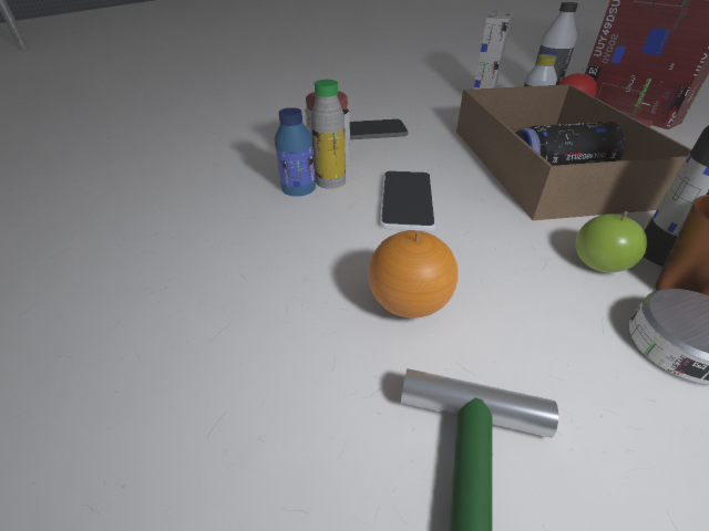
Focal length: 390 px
The phone @ (x=408, y=201) farther than the spot at pixel (x=256, y=522) by, in centimeters? Just the number. 28
Depth-wise, the jar @ (x=576, y=142) or the box @ (x=492, y=50): which comes first? jar
the spot at pixel (x=452, y=123) further from lens than the hammer @ (x=476, y=435)
Answer yes or no. yes
Is the camera closer to the spot at pixel (x=517, y=483) than to the spot at pixel (x=295, y=313)? Answer yes or no. yes
Compute the depth of the spot at pixel (x=617, y=312) in camera coordinates. (Unit: centimeters) Just the number. 38
The spot at pixel (x=32, y=324) is how far from the camera, in centimeters? Just the number. 38
what depth is the spot at pixel (x=619, y=252) at
(Unit: centimeters) Just the number. 39
